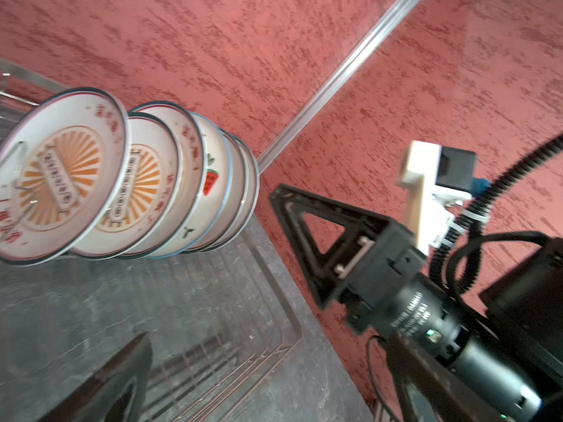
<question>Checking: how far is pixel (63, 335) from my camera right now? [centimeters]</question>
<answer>about 23.0 cm</answer>
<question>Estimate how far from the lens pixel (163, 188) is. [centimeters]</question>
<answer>about 27.1 cm</answer>
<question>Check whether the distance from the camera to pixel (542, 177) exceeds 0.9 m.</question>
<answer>no</answer>
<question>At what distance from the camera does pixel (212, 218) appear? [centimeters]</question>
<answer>about 29.7 cm</answer>
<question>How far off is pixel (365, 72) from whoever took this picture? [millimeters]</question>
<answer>about 734 mm</answer>
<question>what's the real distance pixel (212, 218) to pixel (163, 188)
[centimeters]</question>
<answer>about 6.6 cm</answer>
